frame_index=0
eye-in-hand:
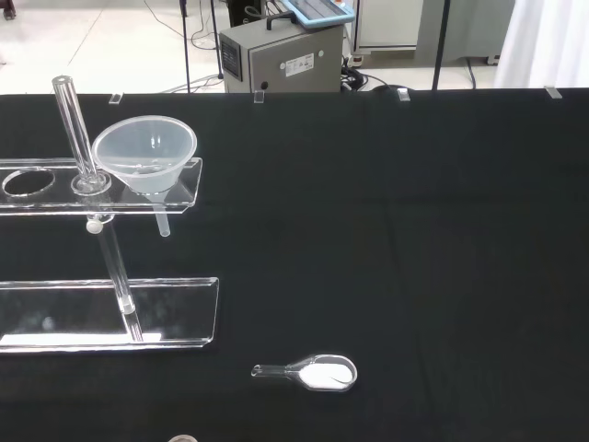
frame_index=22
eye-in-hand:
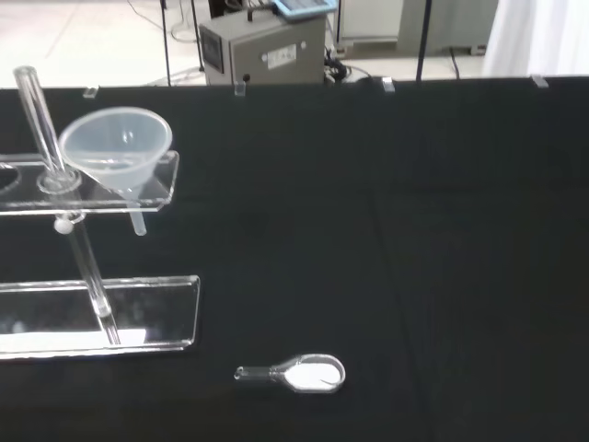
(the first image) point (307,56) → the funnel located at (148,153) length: 57.2 inches
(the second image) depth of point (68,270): 26.3 inches
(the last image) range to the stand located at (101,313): 23.8 inches
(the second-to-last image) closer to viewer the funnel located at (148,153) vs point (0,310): the funnel located at (148,153)
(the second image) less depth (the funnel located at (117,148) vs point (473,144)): the funnel located at (117,148)
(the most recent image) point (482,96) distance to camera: 39.6 inches
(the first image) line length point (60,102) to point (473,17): 87.1 inches
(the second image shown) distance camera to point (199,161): 33.4 inches
